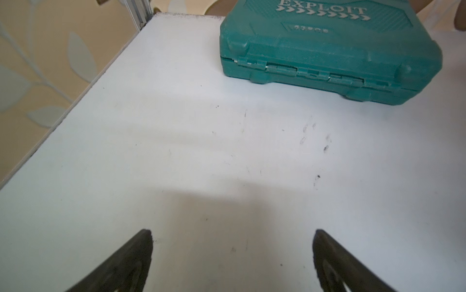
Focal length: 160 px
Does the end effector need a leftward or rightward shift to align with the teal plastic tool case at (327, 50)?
right
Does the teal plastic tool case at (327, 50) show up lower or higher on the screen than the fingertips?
higher
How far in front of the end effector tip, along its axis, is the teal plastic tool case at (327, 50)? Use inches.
5.4
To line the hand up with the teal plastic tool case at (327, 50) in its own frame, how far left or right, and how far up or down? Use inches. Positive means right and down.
(4.0, -3.7)
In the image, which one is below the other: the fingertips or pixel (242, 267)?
pixel (242, 267)
